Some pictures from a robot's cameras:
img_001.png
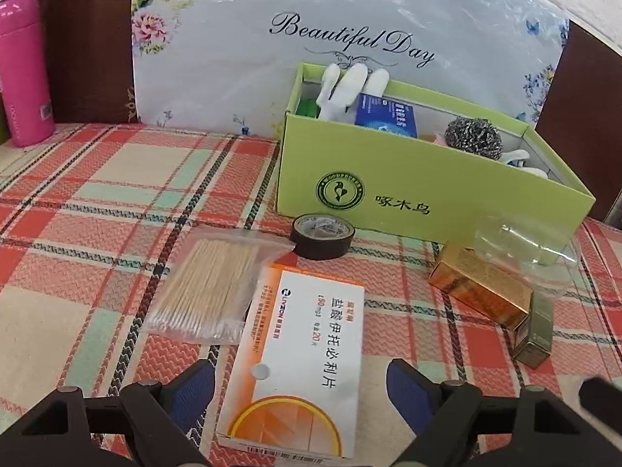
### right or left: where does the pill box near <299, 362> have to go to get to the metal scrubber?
right

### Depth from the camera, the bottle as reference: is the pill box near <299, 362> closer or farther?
closer

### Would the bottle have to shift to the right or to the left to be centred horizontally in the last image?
right

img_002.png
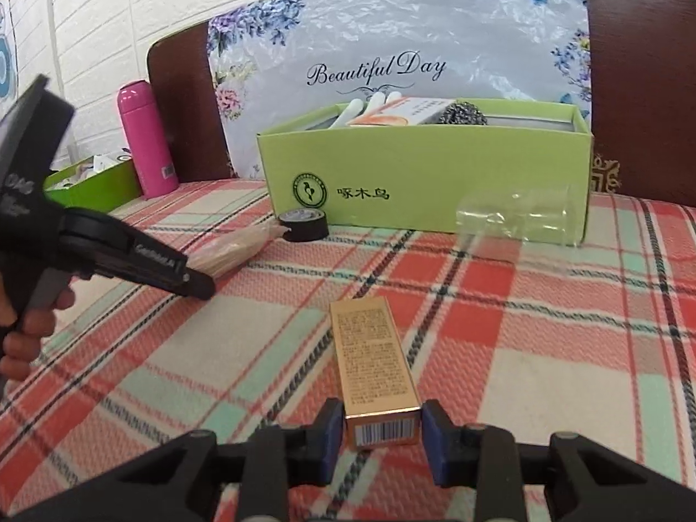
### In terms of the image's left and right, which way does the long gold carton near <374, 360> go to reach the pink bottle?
left

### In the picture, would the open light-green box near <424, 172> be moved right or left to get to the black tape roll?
left

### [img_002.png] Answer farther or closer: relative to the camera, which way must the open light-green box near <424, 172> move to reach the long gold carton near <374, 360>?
closer

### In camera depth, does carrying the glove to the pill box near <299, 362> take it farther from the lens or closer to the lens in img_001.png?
closer

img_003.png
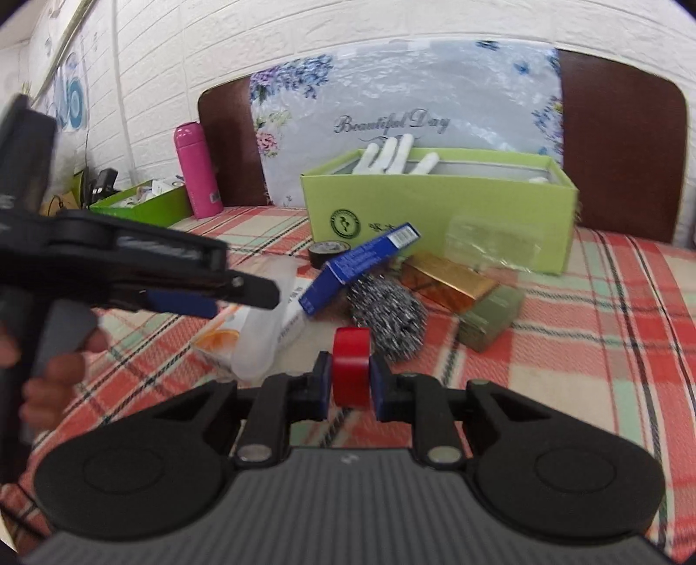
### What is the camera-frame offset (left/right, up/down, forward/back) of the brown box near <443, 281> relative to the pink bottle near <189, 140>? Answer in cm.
right: 37.7; down: 26.9; back: 26.6

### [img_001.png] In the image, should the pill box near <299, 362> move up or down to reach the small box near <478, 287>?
up

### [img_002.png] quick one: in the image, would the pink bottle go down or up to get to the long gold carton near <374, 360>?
down

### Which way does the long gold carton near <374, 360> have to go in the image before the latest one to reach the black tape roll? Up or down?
up

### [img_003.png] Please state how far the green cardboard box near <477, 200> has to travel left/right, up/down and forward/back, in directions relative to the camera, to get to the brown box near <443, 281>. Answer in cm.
left: 3.9; down: 7.2; back: 1.6

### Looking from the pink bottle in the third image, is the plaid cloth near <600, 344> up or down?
down

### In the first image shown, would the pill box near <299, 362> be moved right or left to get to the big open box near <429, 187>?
right

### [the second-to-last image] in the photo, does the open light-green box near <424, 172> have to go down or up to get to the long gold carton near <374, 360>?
down

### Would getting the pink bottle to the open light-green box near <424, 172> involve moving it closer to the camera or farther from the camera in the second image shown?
closer

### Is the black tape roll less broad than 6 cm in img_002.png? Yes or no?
yes

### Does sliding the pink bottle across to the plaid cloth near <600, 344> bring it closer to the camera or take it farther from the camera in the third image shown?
closer

